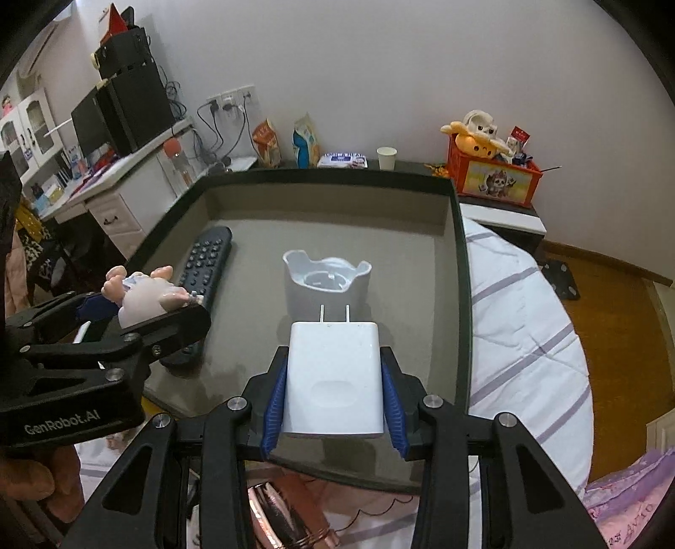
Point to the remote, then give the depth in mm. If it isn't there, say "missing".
207,262, 222mm

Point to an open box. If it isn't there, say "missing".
338,237

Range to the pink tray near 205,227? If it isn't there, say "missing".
missing

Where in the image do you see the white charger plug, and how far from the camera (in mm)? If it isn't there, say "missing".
333,376, 98mm

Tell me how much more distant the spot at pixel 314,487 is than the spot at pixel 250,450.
Looks like 64mm.

